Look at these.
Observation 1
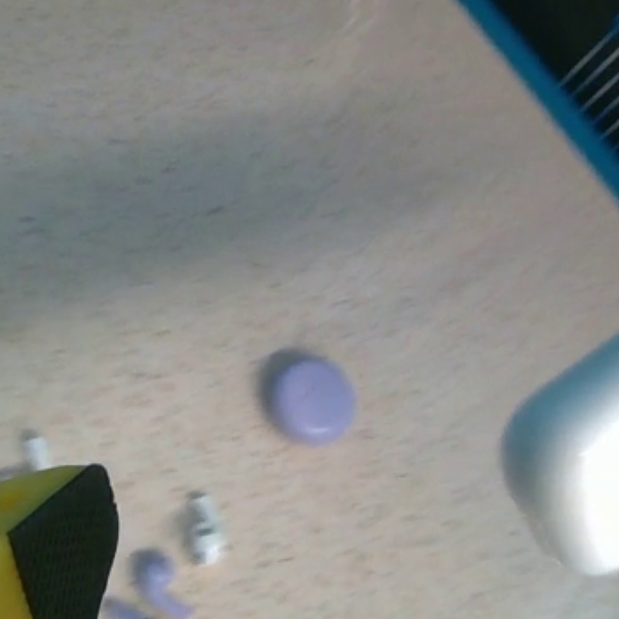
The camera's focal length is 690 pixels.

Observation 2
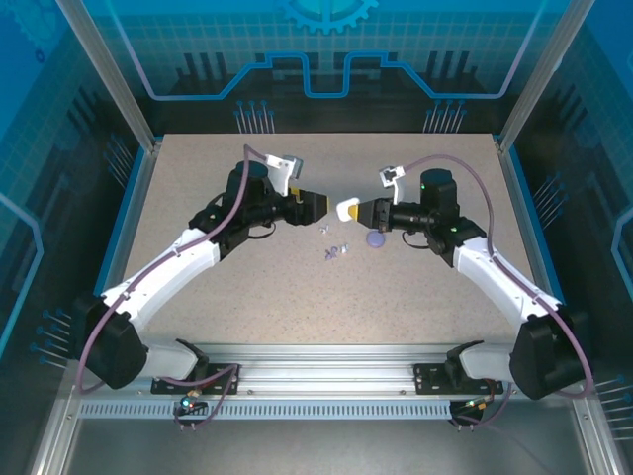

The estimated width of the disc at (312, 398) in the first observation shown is 1.9 in.
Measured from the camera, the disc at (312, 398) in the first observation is 14.7 in away.
